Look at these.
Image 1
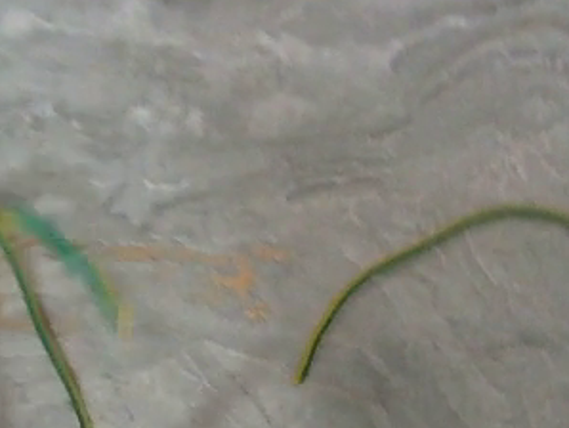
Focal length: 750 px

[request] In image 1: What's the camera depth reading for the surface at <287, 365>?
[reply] Roughly 5.3 in
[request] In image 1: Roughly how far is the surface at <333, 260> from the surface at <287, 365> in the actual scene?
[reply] Roughly 0.8 in
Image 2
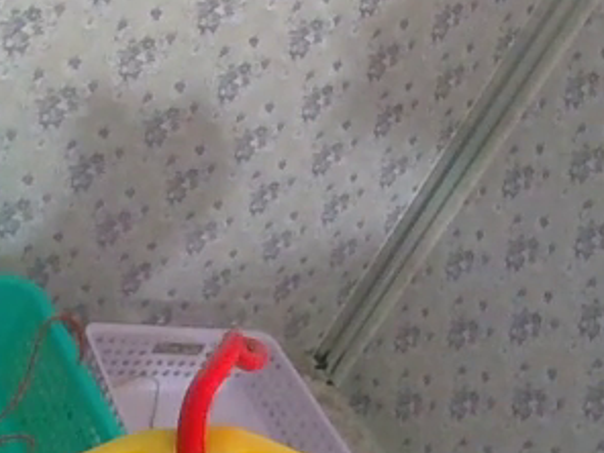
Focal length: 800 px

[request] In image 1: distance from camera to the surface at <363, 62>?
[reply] Roughly 5.8 in
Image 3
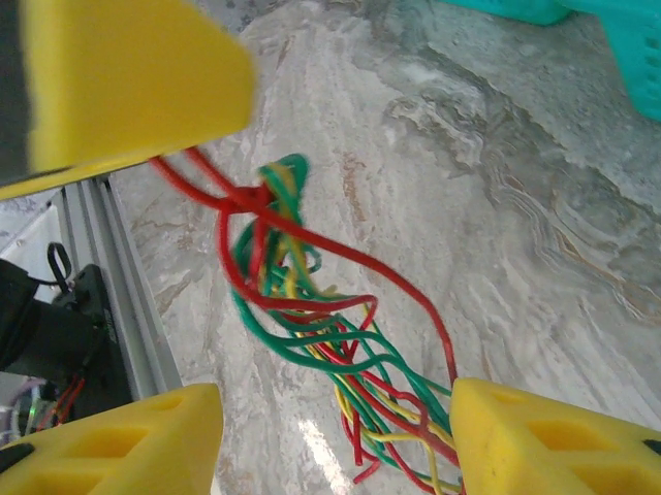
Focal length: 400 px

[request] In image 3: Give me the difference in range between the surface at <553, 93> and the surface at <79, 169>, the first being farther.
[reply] Roughly 8.1 in
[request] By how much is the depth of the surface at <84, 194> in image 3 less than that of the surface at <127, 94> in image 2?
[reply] 8.3 in
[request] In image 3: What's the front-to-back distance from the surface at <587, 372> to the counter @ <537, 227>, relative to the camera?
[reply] Roughly 1.6 in
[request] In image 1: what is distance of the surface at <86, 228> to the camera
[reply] Roughly 5.8 in
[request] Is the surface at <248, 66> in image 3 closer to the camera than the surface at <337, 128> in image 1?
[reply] Yes
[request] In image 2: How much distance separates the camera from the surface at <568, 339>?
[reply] Roughly 37.8 in
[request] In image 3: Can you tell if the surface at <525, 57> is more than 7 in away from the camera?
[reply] Yes
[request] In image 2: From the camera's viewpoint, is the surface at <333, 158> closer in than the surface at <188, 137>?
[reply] No
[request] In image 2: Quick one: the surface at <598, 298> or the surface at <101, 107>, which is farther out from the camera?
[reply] The surface at <598, 298>
